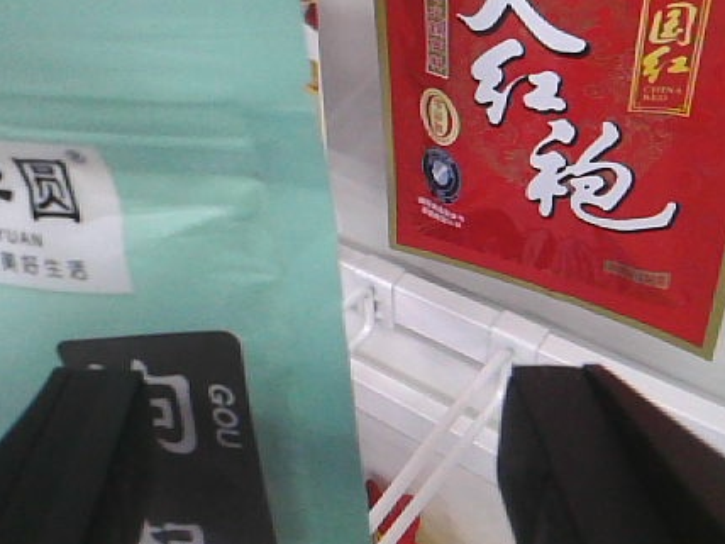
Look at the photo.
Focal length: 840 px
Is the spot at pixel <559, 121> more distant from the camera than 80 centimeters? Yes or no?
No

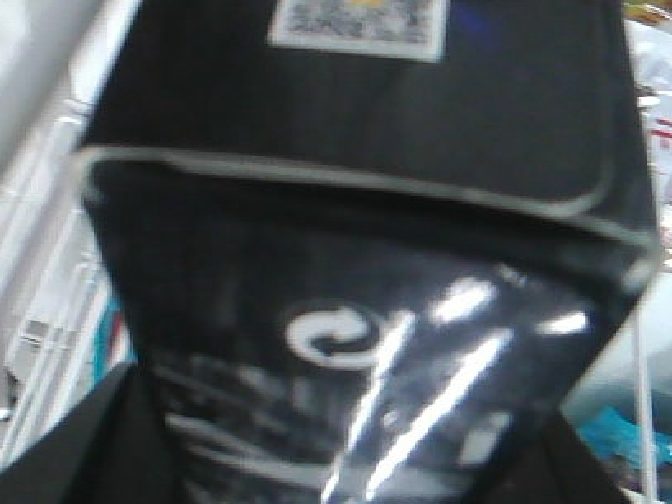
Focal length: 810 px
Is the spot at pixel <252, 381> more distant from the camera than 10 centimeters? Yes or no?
No

